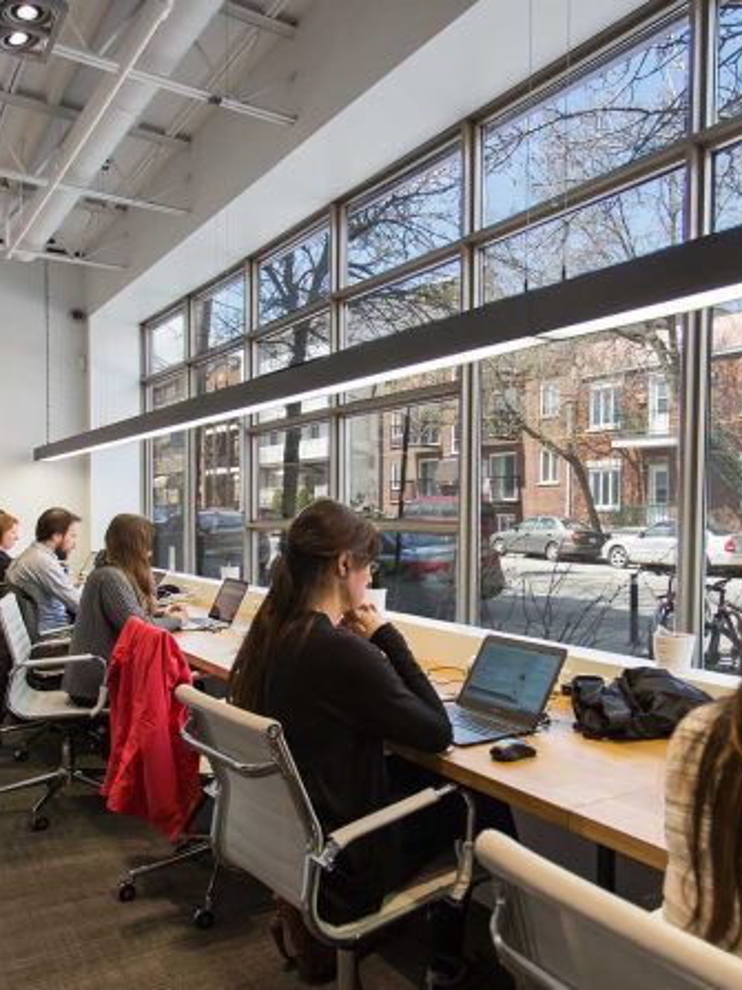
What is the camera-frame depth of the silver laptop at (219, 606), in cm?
452.7
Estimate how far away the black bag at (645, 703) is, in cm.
226.6
